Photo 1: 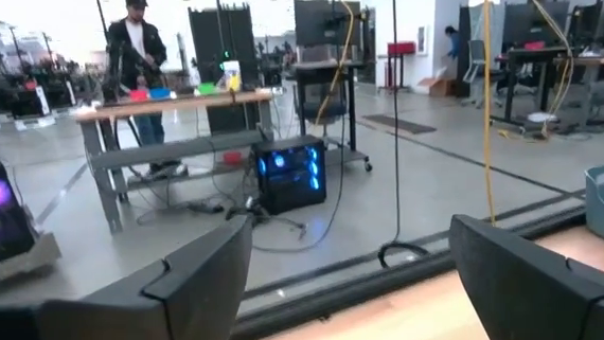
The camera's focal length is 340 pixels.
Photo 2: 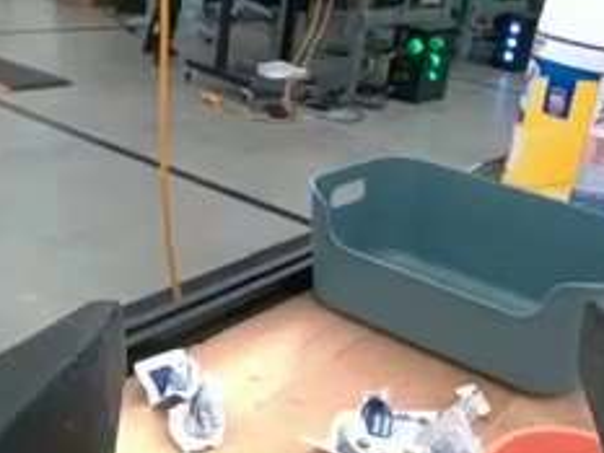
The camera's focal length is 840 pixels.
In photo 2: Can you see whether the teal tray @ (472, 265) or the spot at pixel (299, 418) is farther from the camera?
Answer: the teal tray @ (472, 265)
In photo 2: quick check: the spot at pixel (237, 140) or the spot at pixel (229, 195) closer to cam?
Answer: the spot at pixel (229, 195)
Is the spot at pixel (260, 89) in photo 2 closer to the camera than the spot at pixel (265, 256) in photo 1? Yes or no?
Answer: no
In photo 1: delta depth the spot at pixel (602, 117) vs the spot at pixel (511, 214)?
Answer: ~1.72 m
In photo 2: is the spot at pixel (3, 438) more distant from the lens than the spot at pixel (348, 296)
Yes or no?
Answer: no
